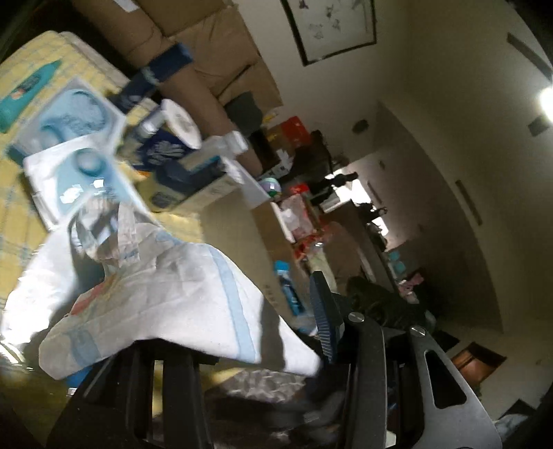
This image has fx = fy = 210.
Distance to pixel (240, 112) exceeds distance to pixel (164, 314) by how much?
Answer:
1.42 m
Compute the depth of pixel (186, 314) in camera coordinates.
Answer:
0.07 m
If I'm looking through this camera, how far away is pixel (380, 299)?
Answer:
0.15 m
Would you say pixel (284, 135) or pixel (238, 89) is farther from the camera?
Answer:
pixel (284, 135)
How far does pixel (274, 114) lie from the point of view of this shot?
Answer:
2.00 m
